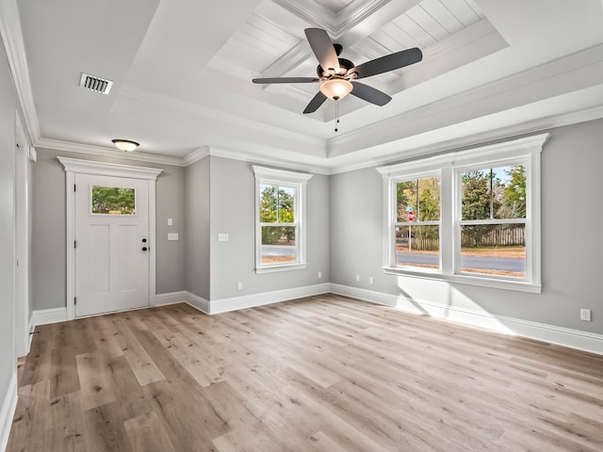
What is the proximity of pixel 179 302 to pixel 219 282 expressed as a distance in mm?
1121

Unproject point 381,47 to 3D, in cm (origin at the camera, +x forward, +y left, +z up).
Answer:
(296, -75, 168)

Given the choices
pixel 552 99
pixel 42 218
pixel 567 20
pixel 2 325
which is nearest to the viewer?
pixel 2 325

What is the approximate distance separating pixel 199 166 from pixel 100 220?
166cm

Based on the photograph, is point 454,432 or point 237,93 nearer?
point 454,432

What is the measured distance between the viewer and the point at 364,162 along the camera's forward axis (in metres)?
5.50

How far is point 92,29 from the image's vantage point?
6.53 feet

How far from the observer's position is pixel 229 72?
10.9 ft

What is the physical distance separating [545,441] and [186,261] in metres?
5.06

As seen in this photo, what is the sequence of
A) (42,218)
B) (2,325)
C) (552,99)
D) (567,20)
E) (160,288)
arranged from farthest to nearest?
1. (160,288)
2. (42,218)
3. (552,99)
4. (567,20)
5. (2,325)

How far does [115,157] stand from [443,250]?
16.8 feet

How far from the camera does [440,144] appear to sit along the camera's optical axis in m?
4.41

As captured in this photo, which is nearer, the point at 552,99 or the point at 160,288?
the point at 552,99

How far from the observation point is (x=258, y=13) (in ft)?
8.11

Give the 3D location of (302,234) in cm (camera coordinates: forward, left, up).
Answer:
(584, -3, -17)

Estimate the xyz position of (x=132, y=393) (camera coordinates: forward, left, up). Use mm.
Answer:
(2455, 1324, -1309)

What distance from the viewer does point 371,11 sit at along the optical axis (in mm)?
2428

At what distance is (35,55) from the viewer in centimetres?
225

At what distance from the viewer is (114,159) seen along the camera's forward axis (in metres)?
4.84

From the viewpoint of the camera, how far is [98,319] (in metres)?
4.41

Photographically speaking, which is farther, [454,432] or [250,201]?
[250,201]

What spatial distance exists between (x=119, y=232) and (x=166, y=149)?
58.1 inches

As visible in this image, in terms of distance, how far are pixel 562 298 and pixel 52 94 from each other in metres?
5.57
